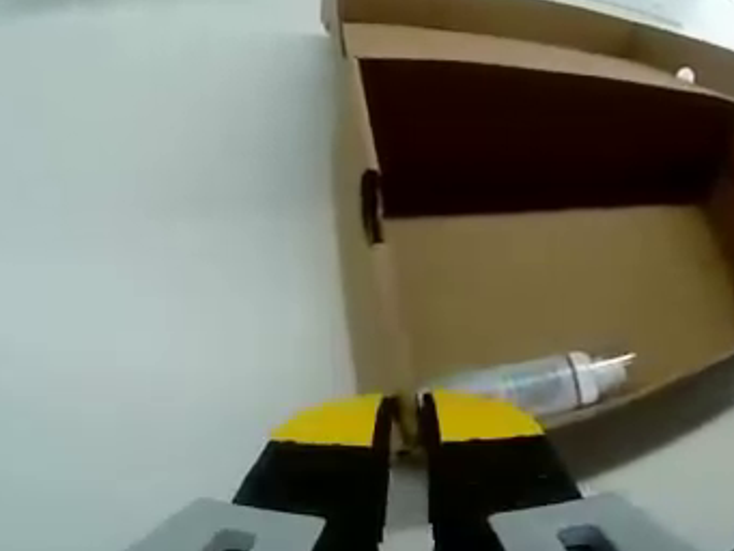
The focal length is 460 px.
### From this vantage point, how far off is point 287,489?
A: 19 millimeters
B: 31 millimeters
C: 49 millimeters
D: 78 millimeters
D: 78 millimeters

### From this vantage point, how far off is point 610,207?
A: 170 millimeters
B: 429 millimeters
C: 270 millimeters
C: 270 millimeters

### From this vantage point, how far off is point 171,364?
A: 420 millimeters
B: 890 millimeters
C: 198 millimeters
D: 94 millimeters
C: 198 millimeters

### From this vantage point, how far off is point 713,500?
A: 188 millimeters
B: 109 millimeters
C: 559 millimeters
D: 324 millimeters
A: 188 millimeters

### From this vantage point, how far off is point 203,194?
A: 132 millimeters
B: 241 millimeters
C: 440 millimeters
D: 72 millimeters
B: 241 millimeters

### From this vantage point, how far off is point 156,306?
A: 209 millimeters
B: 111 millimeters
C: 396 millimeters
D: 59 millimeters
A: 209 millimeters

